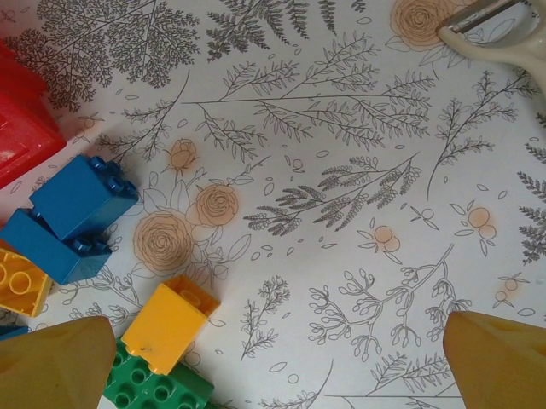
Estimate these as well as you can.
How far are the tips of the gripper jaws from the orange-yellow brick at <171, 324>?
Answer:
10.3cm
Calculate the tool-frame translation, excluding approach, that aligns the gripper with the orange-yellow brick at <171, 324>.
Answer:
left by 5.6cm / down by 6.0cm
